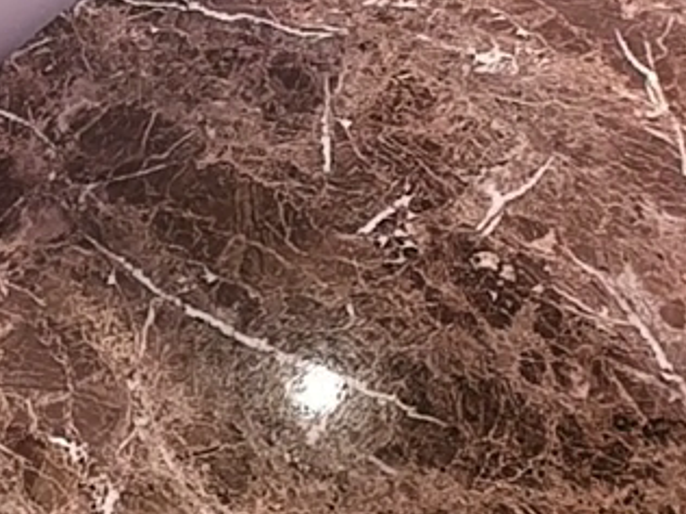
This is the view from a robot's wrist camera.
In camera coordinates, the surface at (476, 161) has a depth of eighteen inches.
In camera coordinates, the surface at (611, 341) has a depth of fifteen inches.
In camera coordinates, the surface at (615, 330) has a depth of fifteen inches.
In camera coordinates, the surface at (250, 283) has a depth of eighteen inches.
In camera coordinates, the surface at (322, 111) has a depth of twenty inches.
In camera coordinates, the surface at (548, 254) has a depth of sixteen inches.
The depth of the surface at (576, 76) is nineteen inches.
